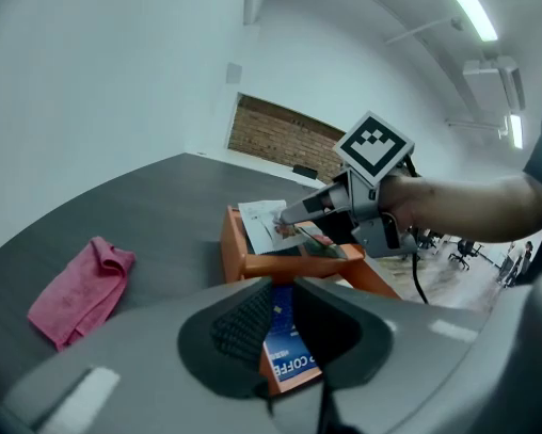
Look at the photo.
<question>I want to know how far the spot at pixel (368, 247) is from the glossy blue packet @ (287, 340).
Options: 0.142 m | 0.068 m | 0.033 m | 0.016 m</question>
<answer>0.142 m</answer>
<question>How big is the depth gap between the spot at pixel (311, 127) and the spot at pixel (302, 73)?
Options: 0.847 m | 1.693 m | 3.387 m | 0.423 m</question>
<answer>0.423 m</answer>
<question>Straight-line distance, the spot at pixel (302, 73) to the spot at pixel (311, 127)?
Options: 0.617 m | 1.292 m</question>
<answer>0.617 m</answer>
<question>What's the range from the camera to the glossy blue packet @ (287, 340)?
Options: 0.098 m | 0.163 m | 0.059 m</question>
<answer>0.163 m</answer>
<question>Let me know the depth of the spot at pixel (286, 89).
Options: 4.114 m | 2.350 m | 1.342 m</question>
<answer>1.342 m</answer>
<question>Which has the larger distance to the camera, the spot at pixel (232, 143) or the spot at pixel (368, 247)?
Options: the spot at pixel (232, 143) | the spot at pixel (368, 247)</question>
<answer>the spot at pixel (232, 143)</answer>
